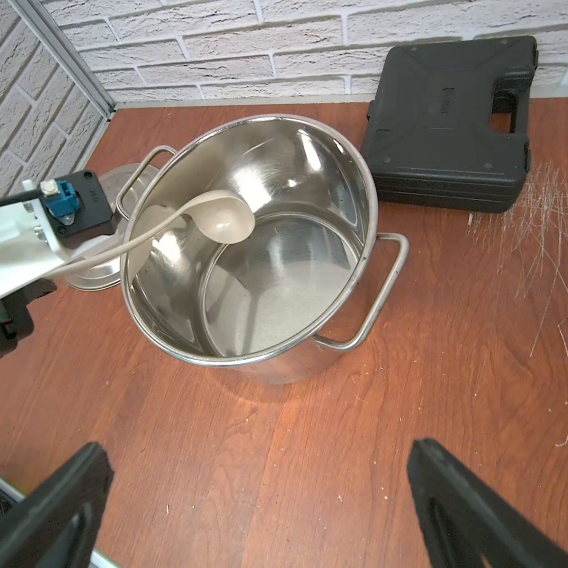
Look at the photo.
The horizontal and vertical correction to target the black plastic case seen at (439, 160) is 214 millimeters right and 35 millimeters up.
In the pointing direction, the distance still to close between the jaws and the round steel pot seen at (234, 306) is 334 millimeters.
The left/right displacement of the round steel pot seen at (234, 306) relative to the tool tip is 43 millimeters left.
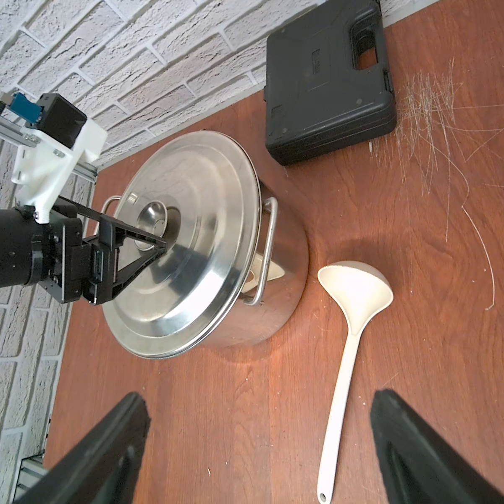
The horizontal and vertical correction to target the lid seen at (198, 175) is 78 millimeters left and 10 millimeters up.
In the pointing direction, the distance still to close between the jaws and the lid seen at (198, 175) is 271 millimeters.
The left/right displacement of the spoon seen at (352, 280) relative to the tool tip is 105 millimeters right.
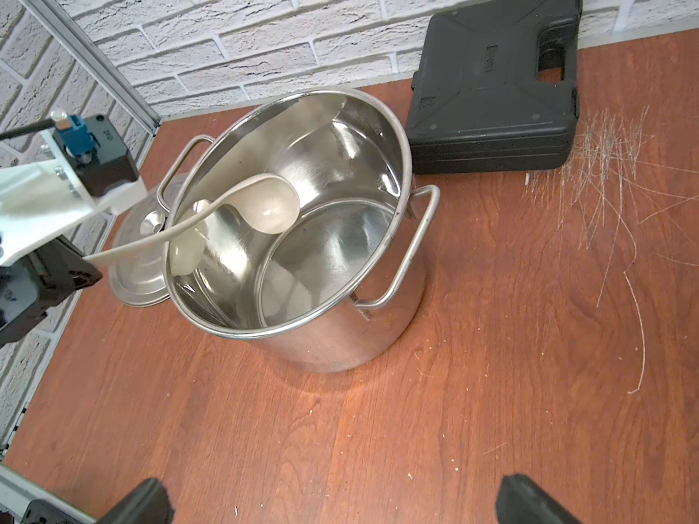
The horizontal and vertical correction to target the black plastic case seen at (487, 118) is 173 millimeters right and 87 millimeters up.
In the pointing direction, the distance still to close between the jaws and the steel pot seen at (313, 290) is 363 millimeters.
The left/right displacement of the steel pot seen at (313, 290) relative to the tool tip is 35 millimeters left.
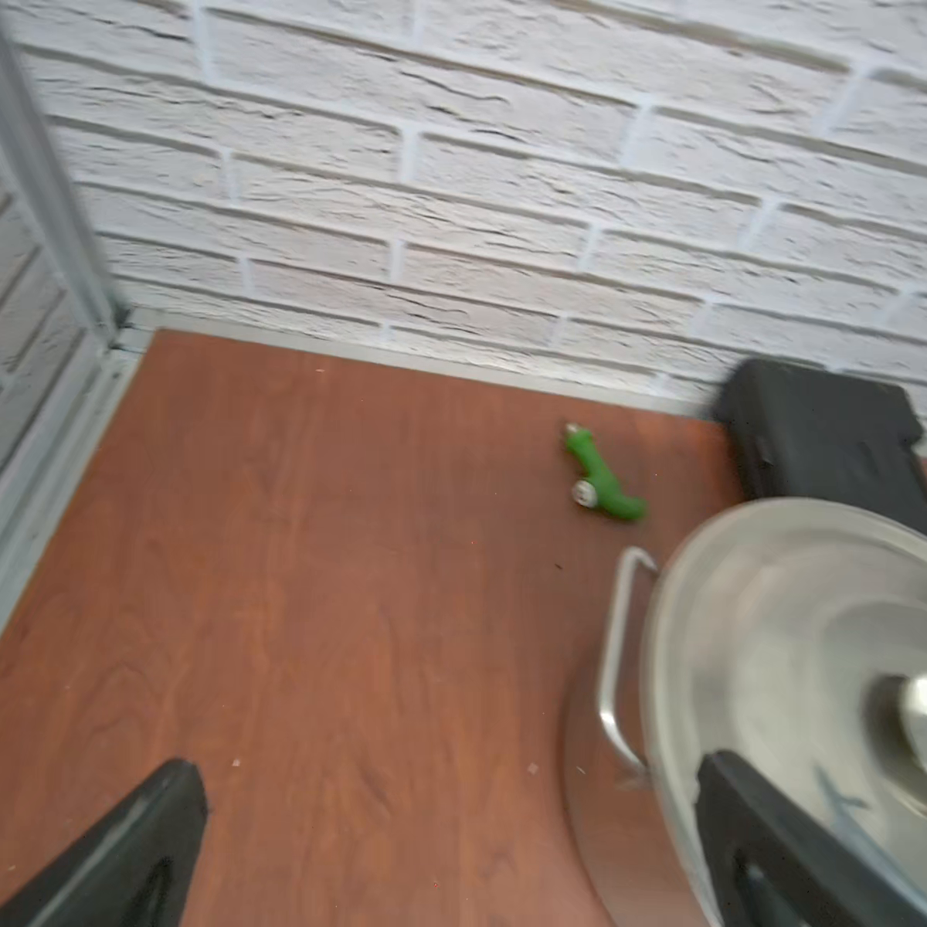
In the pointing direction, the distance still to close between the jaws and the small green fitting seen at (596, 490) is 366 millimeters.
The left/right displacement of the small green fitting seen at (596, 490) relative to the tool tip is 133 millimeters right.
